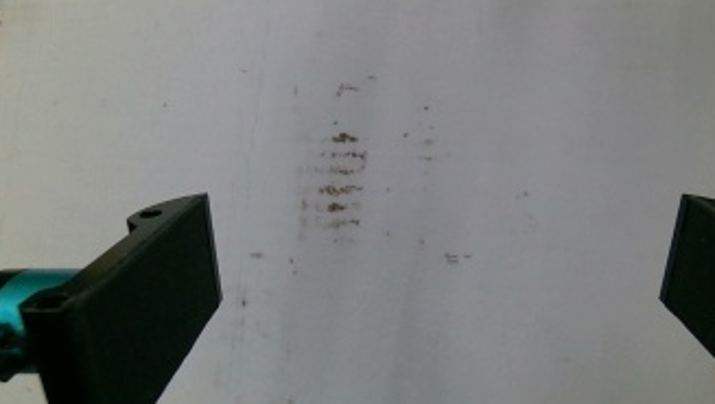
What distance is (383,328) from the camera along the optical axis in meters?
0.295

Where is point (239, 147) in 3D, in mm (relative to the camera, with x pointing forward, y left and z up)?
(325, 78, 37)

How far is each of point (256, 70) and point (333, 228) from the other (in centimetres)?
12.0

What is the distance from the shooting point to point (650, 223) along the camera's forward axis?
0.887ft

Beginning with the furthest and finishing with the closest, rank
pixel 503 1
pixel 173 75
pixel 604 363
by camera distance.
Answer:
1. pixel 173 75
2. pixel 503 1
3. pixel 604 363

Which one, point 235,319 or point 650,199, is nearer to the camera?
point 650,199

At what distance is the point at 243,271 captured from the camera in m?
0.316

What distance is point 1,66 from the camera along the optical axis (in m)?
0.367

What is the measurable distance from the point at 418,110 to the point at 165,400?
25.0 centimetres

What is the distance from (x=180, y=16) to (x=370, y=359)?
10.58 inches

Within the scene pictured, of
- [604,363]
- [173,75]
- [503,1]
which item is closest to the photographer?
[604,363]

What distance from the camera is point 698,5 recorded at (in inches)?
10.88

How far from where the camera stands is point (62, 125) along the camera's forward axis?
35.3 cm

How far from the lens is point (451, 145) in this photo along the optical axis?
11.73 inches

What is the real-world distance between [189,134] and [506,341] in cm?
24.8

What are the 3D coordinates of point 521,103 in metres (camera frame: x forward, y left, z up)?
(0.292, -0.104, 0.062)

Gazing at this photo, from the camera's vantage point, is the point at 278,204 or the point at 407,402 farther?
the point at 278,204

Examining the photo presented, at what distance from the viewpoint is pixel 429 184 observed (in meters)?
0.298

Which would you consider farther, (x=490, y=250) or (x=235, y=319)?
(x=235, y=319)

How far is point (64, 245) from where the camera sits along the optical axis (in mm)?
344

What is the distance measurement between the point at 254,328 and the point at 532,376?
0.575 ft

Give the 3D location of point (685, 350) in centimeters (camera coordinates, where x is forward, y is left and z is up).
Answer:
(26.0, -19.2, -8.7)

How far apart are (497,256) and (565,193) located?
57 mm
